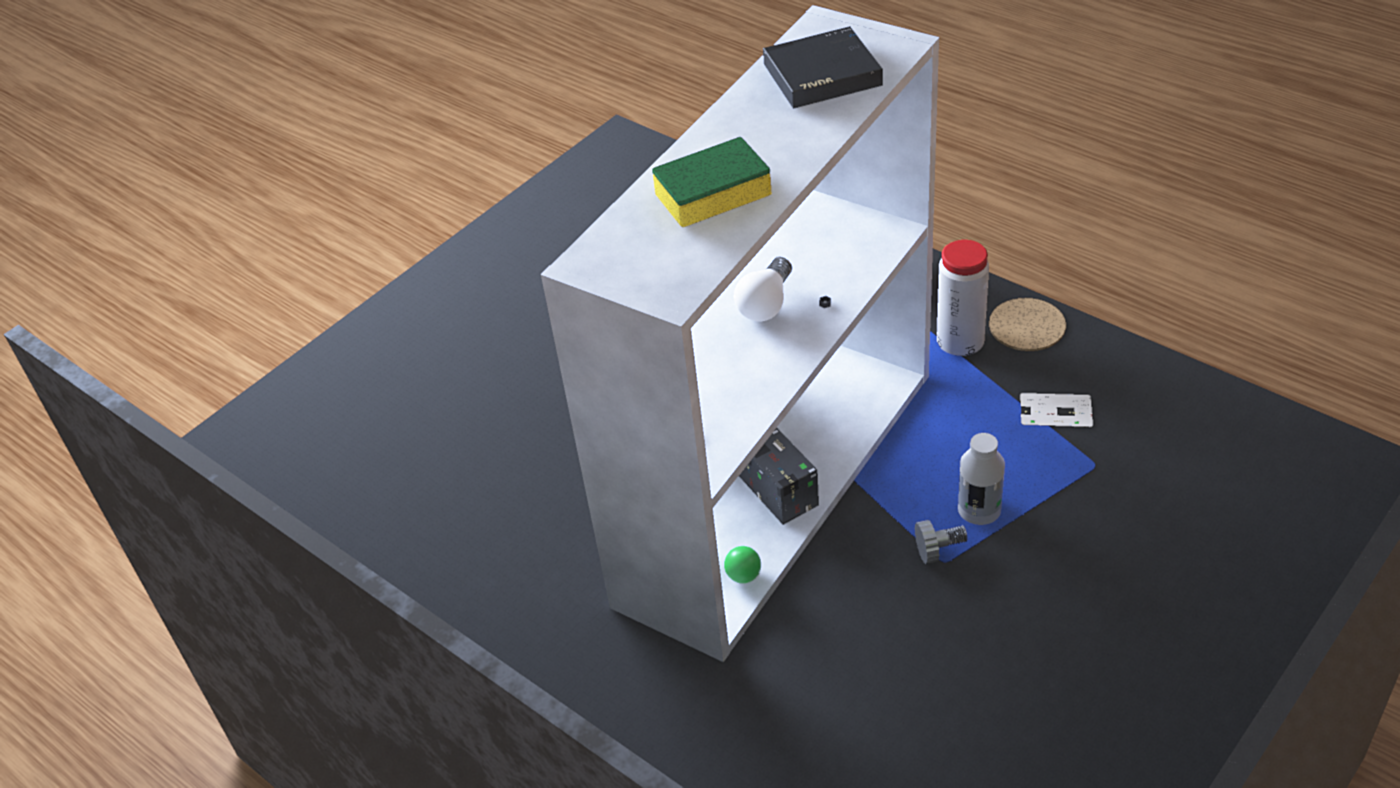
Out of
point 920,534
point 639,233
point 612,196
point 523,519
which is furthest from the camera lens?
point 612,196

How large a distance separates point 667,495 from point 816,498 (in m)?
0.33

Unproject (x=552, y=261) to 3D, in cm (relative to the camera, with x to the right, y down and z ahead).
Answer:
(-21.2, -19.1, 219.7)

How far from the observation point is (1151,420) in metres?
1.88

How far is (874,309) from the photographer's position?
1919mm

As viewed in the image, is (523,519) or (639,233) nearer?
(639,233)

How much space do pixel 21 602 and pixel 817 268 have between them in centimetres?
166.4

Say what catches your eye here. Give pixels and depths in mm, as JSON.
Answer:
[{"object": "bottle", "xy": [981, 481], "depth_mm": 1734}, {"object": "bolt", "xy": [936, 539], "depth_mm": 1725}]

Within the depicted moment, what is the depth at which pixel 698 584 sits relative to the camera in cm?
160.2

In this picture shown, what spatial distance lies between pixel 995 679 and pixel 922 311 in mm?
472

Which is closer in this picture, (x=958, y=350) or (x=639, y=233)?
(x=639, y=233)

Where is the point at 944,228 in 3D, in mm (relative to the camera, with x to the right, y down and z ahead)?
(502, -340, 3140)

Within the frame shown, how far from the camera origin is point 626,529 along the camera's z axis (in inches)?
63.38

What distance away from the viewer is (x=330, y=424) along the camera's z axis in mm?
2000

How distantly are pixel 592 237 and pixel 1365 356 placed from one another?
1891 mm

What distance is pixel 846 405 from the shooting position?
1.92 meters

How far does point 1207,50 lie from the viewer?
138.15 inches

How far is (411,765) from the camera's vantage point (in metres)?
1.72
